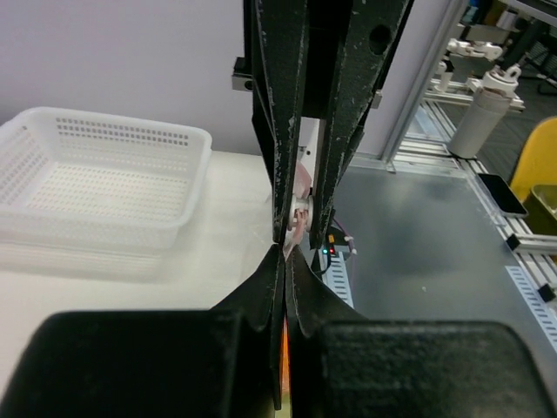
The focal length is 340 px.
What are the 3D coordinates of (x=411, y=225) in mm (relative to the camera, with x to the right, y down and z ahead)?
(274, 33, 725)

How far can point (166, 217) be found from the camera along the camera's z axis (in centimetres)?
62.9

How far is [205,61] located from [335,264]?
0.484 metres

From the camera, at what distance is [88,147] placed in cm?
67.8

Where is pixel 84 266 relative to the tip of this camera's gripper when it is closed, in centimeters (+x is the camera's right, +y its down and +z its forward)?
(-31.4, 7.2, 38.4)

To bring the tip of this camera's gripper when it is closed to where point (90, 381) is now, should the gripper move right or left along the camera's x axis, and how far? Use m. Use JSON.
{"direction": "left", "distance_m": 0.018}

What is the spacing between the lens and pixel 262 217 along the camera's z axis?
0.676 meters

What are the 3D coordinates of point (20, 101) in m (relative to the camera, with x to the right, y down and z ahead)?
(-0.580, -0.239, 0.742)

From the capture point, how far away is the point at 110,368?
31 millimetres

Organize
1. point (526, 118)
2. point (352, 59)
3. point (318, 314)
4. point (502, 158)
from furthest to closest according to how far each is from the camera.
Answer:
point (526, 118) → point (502, 158) → point (352, 59) → point (318, 314)

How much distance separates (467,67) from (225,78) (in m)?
1.002

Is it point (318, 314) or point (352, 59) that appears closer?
point (318, 314)

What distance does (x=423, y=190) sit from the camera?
0.822m

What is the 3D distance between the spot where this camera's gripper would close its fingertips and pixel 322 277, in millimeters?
458

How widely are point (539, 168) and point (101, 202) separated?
5.232ft

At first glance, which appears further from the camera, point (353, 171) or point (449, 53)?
point (449, 53)

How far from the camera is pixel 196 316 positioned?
0.113ft

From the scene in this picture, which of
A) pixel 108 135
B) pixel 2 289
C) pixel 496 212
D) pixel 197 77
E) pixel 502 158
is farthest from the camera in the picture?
pixel 502 158

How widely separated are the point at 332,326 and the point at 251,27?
159mm

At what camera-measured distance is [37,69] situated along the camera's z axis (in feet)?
2.285

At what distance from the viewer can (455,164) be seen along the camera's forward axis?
3.063 ft

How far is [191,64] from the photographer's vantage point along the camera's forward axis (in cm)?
70.0

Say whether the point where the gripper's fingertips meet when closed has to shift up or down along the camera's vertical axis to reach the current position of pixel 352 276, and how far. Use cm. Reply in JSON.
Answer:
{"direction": "down", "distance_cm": 10.0}

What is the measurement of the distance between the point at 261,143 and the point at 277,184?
44mm

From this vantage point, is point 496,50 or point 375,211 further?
point 496,50

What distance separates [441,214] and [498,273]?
6.52 inches

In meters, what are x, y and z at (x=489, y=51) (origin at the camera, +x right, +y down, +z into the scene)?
(0.690, -0.527, 1.122)
